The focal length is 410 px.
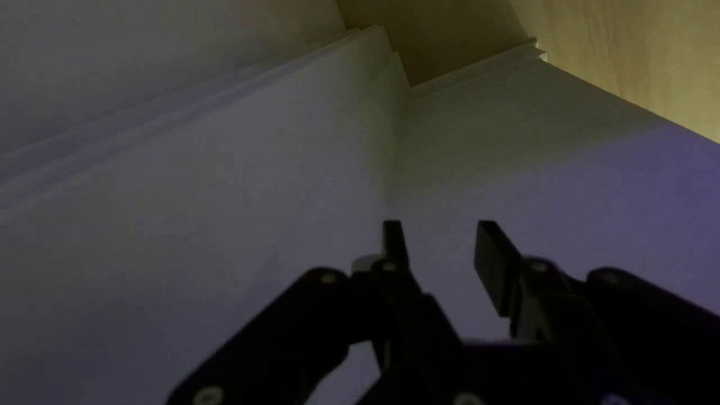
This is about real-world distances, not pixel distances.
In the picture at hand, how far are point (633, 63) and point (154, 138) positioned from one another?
1.384 m

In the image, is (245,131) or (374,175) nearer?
(245,131)

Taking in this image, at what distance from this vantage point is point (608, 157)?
498 mm

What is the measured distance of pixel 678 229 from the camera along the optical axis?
347 mm

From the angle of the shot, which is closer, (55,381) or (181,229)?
(55,381)

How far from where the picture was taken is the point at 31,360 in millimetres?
112

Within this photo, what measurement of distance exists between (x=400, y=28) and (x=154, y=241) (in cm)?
120.3

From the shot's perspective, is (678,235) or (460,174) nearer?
(678,235)

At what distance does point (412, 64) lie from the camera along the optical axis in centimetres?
126.7

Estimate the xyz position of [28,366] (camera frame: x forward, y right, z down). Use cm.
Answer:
(11.1, -8.9, 4.4)

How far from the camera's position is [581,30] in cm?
116.6

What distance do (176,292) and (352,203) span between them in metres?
0.282

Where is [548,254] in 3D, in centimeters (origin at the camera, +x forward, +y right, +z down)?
(37.7, 17.0, 4.6)

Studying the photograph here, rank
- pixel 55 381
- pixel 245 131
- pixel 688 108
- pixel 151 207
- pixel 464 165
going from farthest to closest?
pixel 688 108 > pixel 464 165 > pixel 245 131 > pixel 151 207 > pixel 55 381

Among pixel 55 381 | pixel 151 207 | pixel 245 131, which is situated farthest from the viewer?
pixel 245 131

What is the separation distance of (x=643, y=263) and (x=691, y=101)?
121.0 cm

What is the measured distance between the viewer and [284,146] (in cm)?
31.5

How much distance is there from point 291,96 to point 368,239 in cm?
18.4

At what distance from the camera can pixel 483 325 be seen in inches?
12.80

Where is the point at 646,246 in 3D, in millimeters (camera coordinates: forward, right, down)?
(344, 236, 35)

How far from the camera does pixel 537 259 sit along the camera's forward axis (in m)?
0.131

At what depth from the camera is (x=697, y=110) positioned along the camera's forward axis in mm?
1224

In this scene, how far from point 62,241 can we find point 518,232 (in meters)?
0.390
